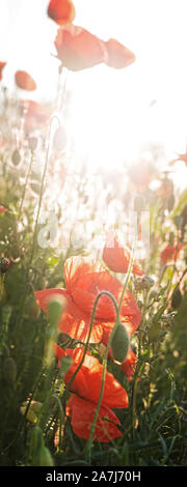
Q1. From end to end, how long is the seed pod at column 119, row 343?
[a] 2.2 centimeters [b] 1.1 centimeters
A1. [a] 2.2 centimeters

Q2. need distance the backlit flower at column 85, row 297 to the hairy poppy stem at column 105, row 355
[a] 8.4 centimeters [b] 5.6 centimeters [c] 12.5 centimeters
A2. [b] 5.6 centimeters

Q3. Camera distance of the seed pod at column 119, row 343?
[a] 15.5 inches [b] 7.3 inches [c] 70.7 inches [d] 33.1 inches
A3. [a] 15.5 inches

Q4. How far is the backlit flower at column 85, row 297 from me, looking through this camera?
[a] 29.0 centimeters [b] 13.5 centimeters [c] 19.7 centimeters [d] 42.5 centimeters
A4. [d] 42.5 centimeters

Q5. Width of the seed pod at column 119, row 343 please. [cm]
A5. 1.0 centimeters

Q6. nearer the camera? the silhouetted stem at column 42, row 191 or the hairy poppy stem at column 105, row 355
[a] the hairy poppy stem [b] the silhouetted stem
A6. [a] the hairy poppy stem

